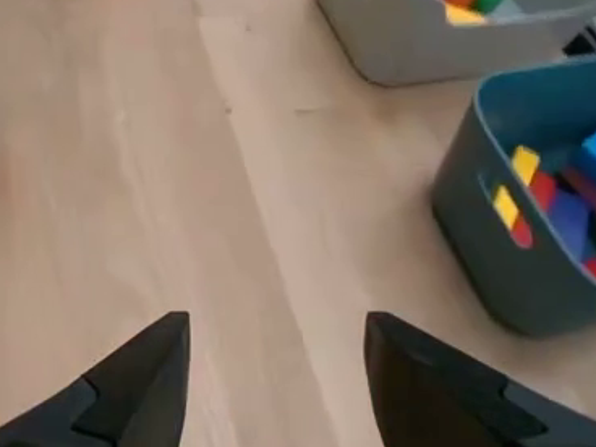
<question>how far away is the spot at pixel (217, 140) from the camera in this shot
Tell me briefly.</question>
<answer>Depth: 0.332m.</answer>
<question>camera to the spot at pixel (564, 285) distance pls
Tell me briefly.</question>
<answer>0.256m.</answer>
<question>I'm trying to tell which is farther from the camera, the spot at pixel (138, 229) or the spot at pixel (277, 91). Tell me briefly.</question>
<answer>I think the spot at pixel (277, 91).</answer>
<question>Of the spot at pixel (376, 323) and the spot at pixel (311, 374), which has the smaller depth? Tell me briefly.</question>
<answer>the spot at pixel (376, 323)</answer>
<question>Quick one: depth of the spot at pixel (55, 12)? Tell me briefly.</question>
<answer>It's about 0.355m away.</answer>
